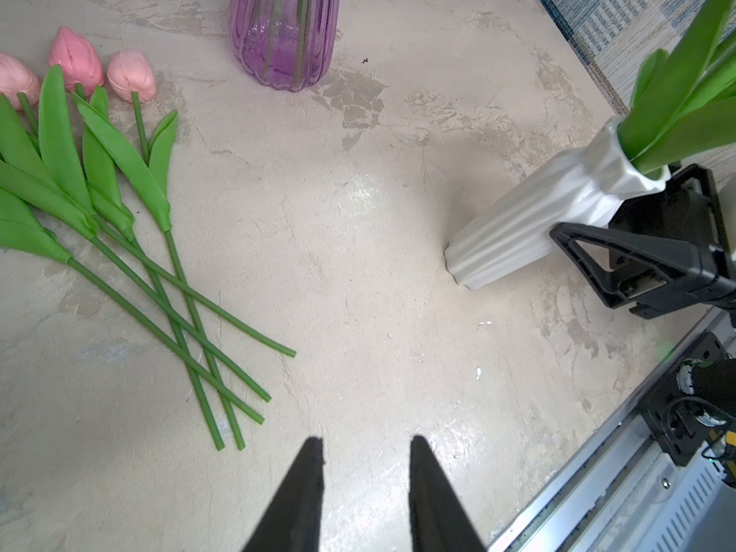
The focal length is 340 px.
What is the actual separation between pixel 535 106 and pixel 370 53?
0.274 meters

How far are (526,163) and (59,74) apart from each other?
0.501m

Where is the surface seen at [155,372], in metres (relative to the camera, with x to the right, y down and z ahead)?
(-0.152, 0.064, 0.244)

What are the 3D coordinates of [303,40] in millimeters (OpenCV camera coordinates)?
(-61, -210, 313)

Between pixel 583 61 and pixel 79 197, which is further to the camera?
pixel 583 61

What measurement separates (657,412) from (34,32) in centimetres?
71.5

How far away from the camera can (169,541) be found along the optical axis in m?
0.219

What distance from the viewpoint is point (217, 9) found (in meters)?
0.366

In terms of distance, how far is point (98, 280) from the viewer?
243mm

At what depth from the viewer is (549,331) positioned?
38.0cm

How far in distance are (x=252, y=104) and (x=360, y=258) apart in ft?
0.611

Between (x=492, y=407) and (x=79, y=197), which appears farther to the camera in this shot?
(x=492, y=407)

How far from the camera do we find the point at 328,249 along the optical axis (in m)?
0.320

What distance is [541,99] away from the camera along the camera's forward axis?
0.527m

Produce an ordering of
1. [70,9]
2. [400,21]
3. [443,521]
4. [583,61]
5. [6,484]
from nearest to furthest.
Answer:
[443,521] → [6,484] → [70,9] → [400,21] → [583,61]

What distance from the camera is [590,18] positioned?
639 mm

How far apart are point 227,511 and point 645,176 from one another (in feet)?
1.097

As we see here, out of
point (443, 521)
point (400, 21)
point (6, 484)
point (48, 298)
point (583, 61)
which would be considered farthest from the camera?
point (583, 61)

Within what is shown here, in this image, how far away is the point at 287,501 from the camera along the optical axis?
0.072 metres

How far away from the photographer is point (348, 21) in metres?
0.433

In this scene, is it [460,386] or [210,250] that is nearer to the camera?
[210,250]

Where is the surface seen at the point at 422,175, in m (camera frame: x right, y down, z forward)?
(0.063, -0.110, 0.389)

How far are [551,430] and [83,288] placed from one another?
0.423 meters
